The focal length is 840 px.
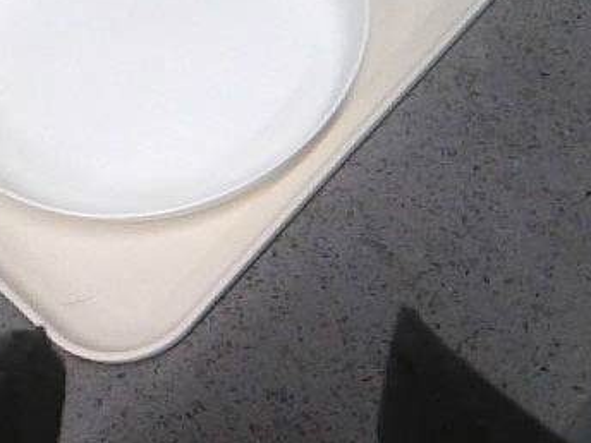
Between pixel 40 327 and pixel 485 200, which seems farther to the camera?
pixel 485 200

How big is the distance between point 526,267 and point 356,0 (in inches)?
4.91

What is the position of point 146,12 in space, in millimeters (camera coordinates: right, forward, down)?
(-64, 360, -91)

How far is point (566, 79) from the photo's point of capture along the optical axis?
33.9 cm

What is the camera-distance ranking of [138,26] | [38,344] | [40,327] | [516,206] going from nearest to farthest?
[38,344]
[40,327]
[516,206]
[138,26]

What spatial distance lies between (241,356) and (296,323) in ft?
0.074

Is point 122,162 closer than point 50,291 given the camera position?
No

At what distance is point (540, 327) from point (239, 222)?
0.362ft

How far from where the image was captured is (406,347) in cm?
11.3

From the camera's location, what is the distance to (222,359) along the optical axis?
0.293 meters

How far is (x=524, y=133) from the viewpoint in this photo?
0.329 meters

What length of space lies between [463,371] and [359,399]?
7.33 inches

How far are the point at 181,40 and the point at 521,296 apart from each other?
0.170 meters

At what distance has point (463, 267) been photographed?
30.6 cm

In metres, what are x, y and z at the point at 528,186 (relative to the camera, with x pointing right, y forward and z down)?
(0.085, 0.319, -0.013)

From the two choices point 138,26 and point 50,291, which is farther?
point 138,26

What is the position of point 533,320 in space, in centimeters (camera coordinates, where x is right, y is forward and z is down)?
(8.0, 29.6, 3.3)

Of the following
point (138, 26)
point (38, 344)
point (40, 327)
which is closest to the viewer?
point (38, 344)

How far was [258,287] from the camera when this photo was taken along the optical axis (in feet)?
1.001

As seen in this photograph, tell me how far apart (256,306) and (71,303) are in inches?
2.67

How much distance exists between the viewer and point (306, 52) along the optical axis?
0.345 metres

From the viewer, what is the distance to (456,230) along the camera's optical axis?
0.312 m

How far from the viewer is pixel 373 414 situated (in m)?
0.282
